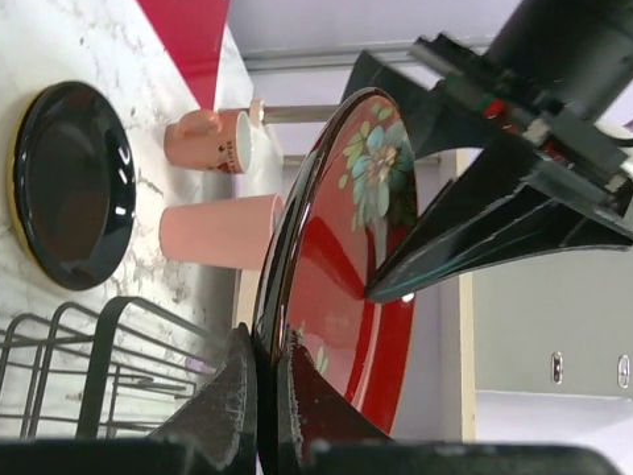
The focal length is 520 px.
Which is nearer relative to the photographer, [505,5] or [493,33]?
[505,5]

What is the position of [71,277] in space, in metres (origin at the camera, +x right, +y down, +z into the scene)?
(-0.175, 0.028, 0.354)

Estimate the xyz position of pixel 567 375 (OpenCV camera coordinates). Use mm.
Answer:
(327, 180, 684)

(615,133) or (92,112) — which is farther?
(92,112)

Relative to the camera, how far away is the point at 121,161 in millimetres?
425

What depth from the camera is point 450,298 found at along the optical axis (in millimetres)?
707

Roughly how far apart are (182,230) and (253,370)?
46.0 centimetres

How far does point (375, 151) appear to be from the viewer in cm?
19.3

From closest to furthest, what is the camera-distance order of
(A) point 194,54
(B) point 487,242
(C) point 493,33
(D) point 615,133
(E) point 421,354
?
(B) point 487,242, (D) point 615,133, (A) point 194,54, (E) point 421,354, (C) point 493,33

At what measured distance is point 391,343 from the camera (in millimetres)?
242

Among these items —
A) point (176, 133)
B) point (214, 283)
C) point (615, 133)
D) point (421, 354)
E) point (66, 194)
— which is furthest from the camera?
point (421, 354)

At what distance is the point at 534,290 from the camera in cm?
69.5

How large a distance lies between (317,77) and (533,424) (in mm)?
687

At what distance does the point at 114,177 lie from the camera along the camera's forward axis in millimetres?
422

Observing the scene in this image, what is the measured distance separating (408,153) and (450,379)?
538 millimetres

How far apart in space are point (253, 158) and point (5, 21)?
1.312 ft

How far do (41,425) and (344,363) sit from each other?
0.861ft

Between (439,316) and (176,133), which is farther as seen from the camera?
(439,316)

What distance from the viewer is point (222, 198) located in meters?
0.74

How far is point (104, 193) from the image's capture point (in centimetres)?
41.4

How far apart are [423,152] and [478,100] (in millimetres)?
76

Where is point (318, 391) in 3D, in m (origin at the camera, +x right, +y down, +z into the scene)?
(0.000, 0.029, 0.095)

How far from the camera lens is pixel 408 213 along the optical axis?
0.23 metres
